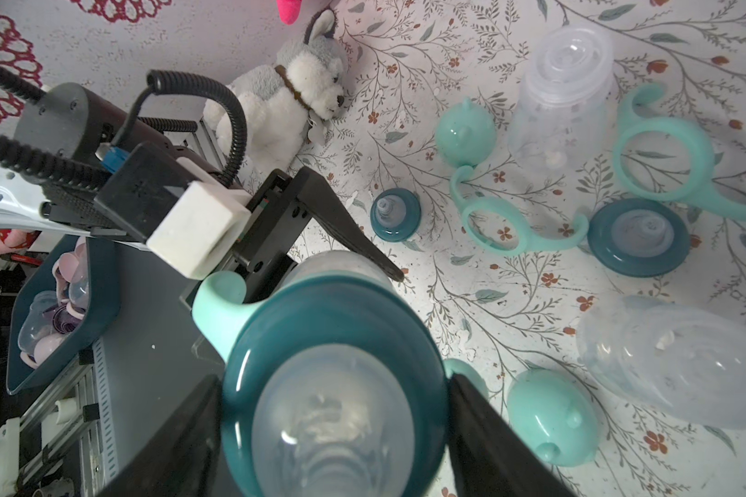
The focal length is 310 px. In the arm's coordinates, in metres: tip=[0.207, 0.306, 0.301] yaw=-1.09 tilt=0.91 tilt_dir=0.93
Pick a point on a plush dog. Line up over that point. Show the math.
Plush dog: at (291, 94)
Going straight down, the gripper lands at: (336, 394)
Gap right in the image ≈ -0.186 m
Gap up in the image ≈ 0.324 m
Image right, in the arm's axes = (cos(yaw), sin(yaw)) = (cos(-1.09), sin(-1.09)) = (0.462, -0.887)
Image up, in the arm's axes = (-sin(yaw), cos(yaw)) = (0.887, 0.462)
Move = gap right × image right + gap up × image up = -0.186 × (0.462, -0.887) + 0.324 × (0.887, 0.462) = (0.201, 0.315) m
Goal = tip + move = (0.207, 0.306) + (0.201, 0.315) = (0.408, 0.621) m
Length of the move = √(0.201² + 0.315²) = 0.374 m
Already lined up (within 0.02 m)? 0.374 ≥ 0.02, so no
